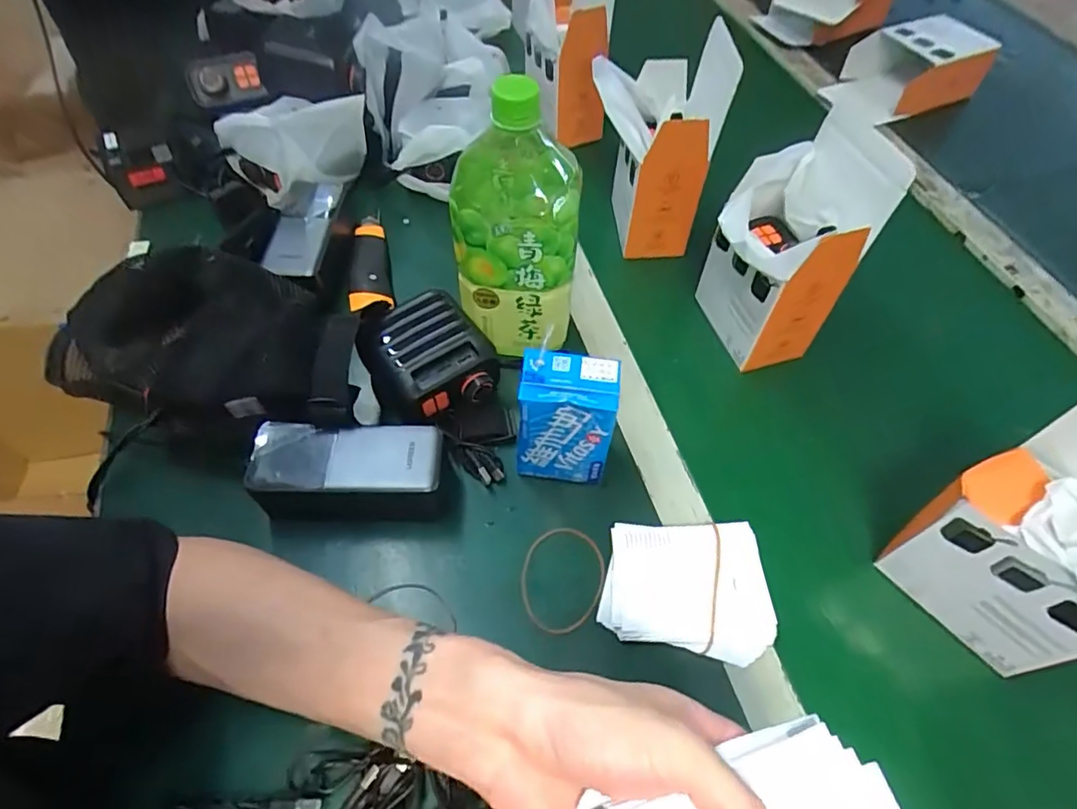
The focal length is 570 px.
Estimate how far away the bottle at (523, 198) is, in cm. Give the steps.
Edge pixels: (523, 73), (500, 355)
True span ≈ 21.3 cm
Apparent span = √((523 - 500)² + (355 - 73)²) = 283 px
Distance from the camera = focal length · true span / apparent span = 570 · 21.3 / 283 = 42.9 cm
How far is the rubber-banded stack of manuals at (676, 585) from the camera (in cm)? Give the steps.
Edge pixels: (597, 615), (776, 615)
True span ≈ 12.5 cm
Apparent span = 776 - 597 = 179 px
Distance from the camera = focal length · true span / apparent span = 570 · 12.5 / 179 = 39.8 cm
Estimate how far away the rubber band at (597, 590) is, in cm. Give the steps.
Edge pixels: (564, 527), (564, 635)
True span ≈ 7.7 cm
Apparent span = 635 - 527 = 108 px
Distance from the camera = focal length · true span / apparent span = 570 · 7.7 / 108 = 40.6 cm
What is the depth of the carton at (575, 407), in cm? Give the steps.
Edge pixels: (568, 352), (569, 482)
True span ≈ 9.2 cm
Apparent span = √((569 - 568)² + (482 - 352)²) = 130 px
Distance from the camera = focal length · true span / apparent span = 570 · 9.2 / 130 = 40.3 cm
